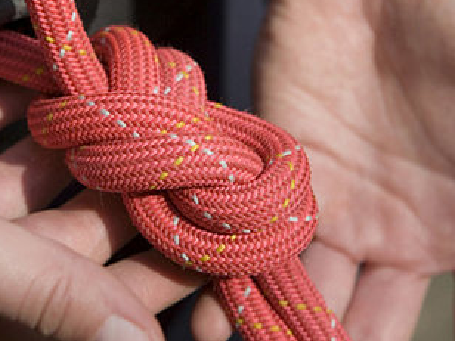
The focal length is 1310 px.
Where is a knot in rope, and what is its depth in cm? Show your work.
Pixel: (182, 160)
Endpoints: (49, 98), (303, 248)
Apparent span = sqrt((303 - 49)**2 + (248 - 98)**2) = 295 px
Physical span ~ 7.8 cm
Distance = focal length * physical span / apparent span = 1310 * 7.8 / 295 = 34.6 cm
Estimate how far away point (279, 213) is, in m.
0.34
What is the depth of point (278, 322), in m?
0.36
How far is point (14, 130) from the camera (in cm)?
39.3
